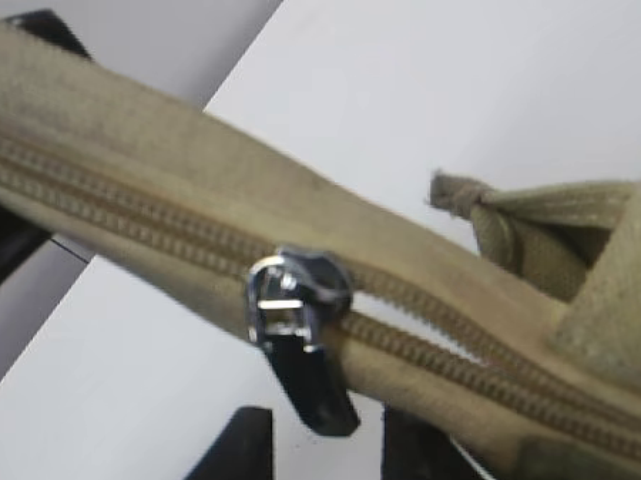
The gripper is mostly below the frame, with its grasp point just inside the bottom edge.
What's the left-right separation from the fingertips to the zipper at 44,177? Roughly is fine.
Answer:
Maybe 0.04 meters to the left.
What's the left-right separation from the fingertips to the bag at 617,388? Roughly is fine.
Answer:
Maybe 0.04 meters to the right.
